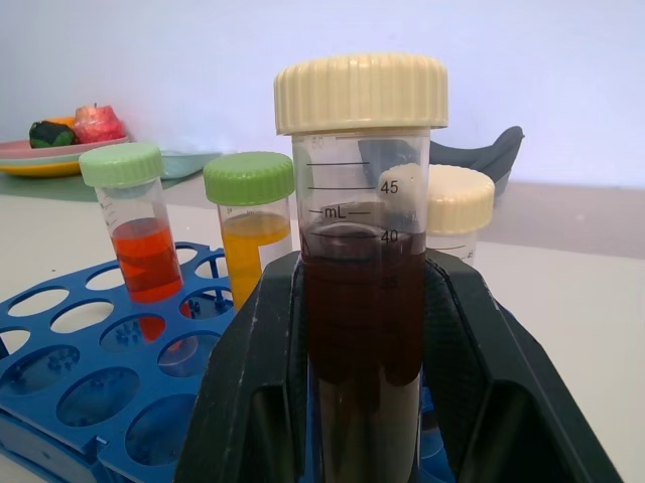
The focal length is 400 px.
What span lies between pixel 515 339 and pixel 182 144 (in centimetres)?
68.3

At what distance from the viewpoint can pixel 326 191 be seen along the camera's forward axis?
2.90 inches

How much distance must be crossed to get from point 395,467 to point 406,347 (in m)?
0.03

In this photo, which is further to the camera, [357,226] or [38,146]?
[38,146]

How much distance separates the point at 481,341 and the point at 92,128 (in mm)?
753

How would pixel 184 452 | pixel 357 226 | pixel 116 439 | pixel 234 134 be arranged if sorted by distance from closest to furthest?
pixel 184 452 → pixel 357 226 → pixel 116 439 → pixel 234 134

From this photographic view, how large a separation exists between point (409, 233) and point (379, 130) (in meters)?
0.02

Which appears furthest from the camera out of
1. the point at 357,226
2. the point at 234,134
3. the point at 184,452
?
the point at 234,134

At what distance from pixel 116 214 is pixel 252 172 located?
3.10 inches

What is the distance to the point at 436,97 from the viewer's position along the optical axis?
0.07m

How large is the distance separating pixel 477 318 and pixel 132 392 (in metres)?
0.13

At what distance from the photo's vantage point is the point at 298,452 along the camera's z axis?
63 millimetres

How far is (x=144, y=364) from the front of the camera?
0.497ft

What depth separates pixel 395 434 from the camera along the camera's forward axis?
8.4cm

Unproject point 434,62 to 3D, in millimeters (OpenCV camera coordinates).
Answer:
(20, -31, 69)

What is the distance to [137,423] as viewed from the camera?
0.434 ft

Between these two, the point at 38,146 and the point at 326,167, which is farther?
the point at 38,146

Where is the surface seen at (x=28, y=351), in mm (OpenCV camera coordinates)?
(-119, 46, 163)

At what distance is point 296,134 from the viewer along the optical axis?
74 mm

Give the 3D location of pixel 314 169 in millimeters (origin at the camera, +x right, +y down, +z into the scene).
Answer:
(0, -13, 74)

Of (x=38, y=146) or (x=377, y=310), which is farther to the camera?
(x=38, y=146)

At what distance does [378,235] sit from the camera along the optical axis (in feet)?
0.24

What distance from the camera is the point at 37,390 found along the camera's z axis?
14.7cm
